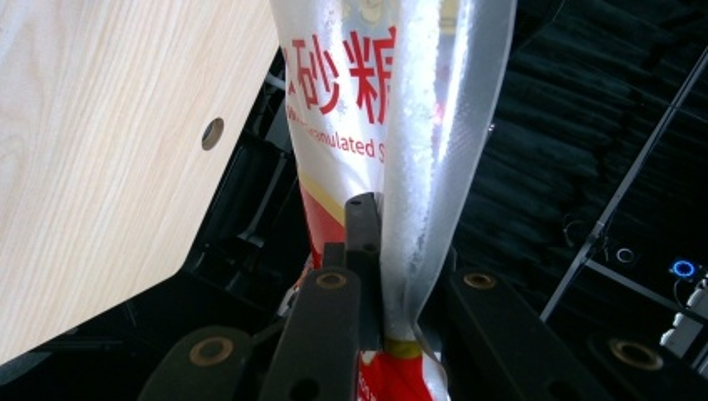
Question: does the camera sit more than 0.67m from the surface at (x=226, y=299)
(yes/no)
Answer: Yes.

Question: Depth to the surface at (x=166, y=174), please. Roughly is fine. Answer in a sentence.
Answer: The distance between the camera and the surface at (x=166, y=174) comes out to 0.4m.

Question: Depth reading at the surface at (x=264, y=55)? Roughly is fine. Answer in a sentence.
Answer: In this image, the depth of the surface at (x=264, y=55) is roughly 0.5m.

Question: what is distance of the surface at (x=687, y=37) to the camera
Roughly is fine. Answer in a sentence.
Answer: The camera is separated from the surface at (x=687, y=37) by 1.8m.

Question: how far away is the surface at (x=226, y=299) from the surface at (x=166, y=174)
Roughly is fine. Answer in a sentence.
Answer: Between the surface at (x=166, y=174) and the surface at (x=226, y=299), the distance is 1.0m.

